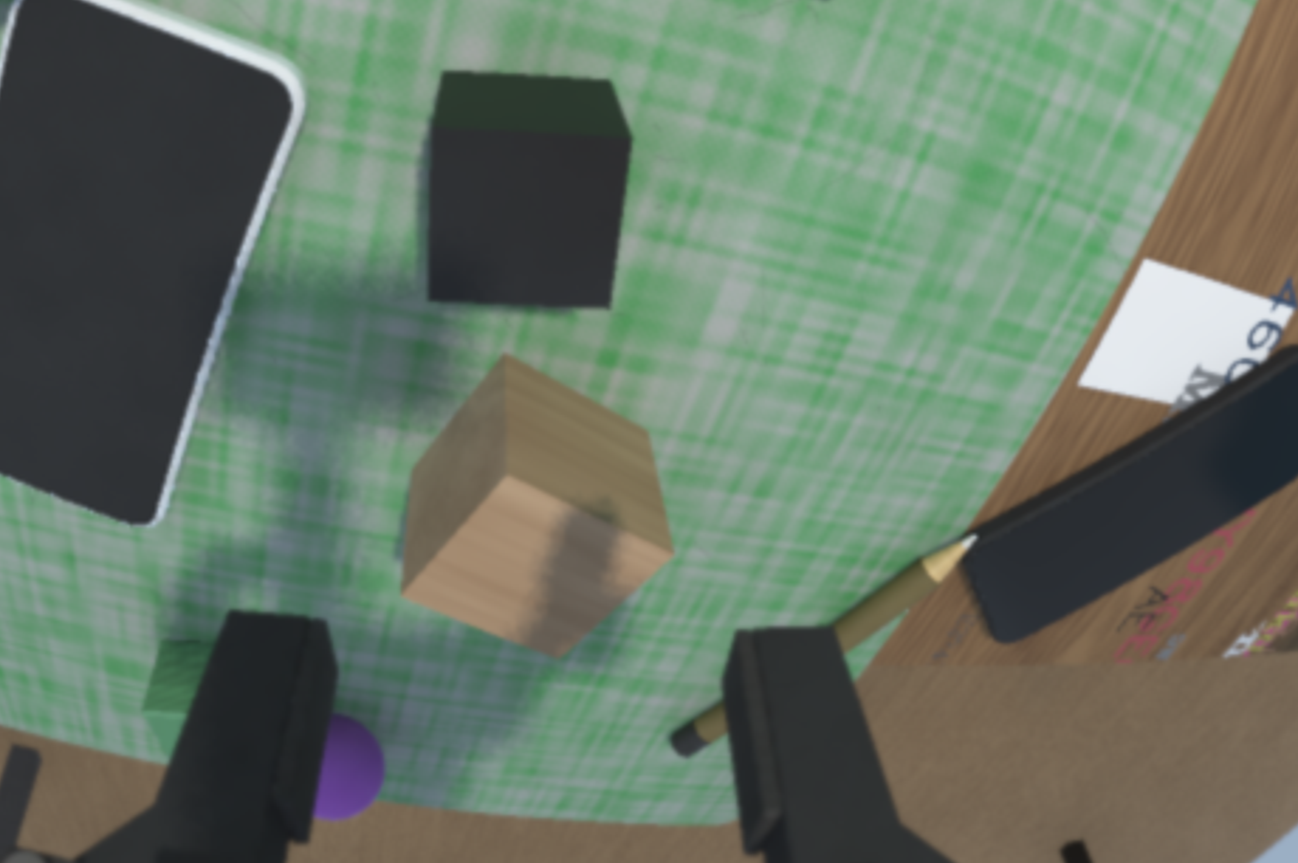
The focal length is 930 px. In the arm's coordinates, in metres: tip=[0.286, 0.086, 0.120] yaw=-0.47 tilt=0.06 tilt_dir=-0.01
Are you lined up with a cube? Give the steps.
Cube: pixel (526, 190)
Going straight down, the gripper lands at: (513, 250)
Error right in the image ≈ 0.001 m
Error up in the image ≈ 0.013 m
Image right, in the arm's axes = (cos(yaw), sin(yaw)) = (cos(-0.47), sin(-0.47)) = (0.892, -0.453)
Image up, in the arm's axes = (-sin(yaw), cos(yaw)) = (0.453, 0.892)
Move = error right × image right + error up × image up = 0.001 × (0.892, -0.453) + 0.013 × (0.453, 0.892) = (0.007, 0.011) m
Target = tip + move = (0.286, 0.086) + (0.007, 0.011) = (0.293, 0.097) m
Length of the move = √(0.007² + 0.011²) = 0.013 m
Lined up (within 0.02 m)? 0.013 < 0.02, so yes
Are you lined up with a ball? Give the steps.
Ball: pixel (348, 771)
Going straight down, the gripper lands at: (513, 250)
Error right in the image ≈ -0.054 m
Error up in the image ≈ -0.194 m
Image right, in the arm's axes = (cos(yaw), sin(yaw)) = (cos(-0.47), sin(-0.47)) = (0.892, -0.453)
Image up, in the arm's axes = (-sin(yaw), cos(yaw)) = (0.453, 0.892)
Move = error right × image right + error up × image up = -0.054 × (0.892, -0.453) + (-0.194) × (0.453, 0.892) = (-0.136, -0.149) m
Target = tip + move = (0.286, 0.086) + (-0.136, -0.149) = (0.150, -0.063) m
Length of the move = √((-0.136)² + (-0.149)²) = 0.202 m
Lined up (within 0.02 m)? 0.202 ≥ 0.02, so no
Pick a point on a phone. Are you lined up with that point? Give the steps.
Phone: pixel (108, 241)
Going straight down, the gripper lands at: (513, 250)
Error right in the image ≈ -0.093 m
Error up in the image ≈ -0.010 m
Image right, in the arm's axes = (cos(yaw), sin(yaw)) = (cos(-0.47), sin(-0.47)) = (0.892, -0.453)
Image up, in the arm's axes = (-sin(yaw), cos(yaw)) = (0.453, 0.892)
Move = error right × image right + error up × image up = -0.093 × (0.892, -0.453) + (-0.010) × (0.453, 0.892) = (-0.087, 0.033) m
Target = tip + move = (0.286, 0.086) + (-0.087, 0.033) = (0.199, 0.119) m
Length of the move = √((-0.087)² + 0.033²) = 0.093 m
Lined up (within 0.02 m)? 0.093 ≥ 0.02, so no
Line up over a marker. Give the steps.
Marker: pixel (847, 627)
Going straight down, the gripper lands at: (513, 250)
Error right in the image ≈ 0.111 m
Error up in the image ≈ -0.150 m
Image right, in the arm's axes = (cos(yaw), sin(yaw)) = (cos(-0.47), sin(-0.47)) = (0.892, -0.453)
Image up, in the arm's axes = (-sin(yaw), cos(yaw)) = (0.453, 0.892)
Move = error right × image right + error up × image up = 0.111 × (0.892, -0.453) + (-0.150) × (0.453, 0.892) = (0.031, -0.184) m
Target = tip + move = (0.286, 0.086) + (0.031, -0.184) = (0.317, -0.098) m
Length of the move = √(0.031² + (-0.184)²) = 0.187 m
Lined up to begin with (within 0.02 m)? 0.187 ≥ 0.02, so no
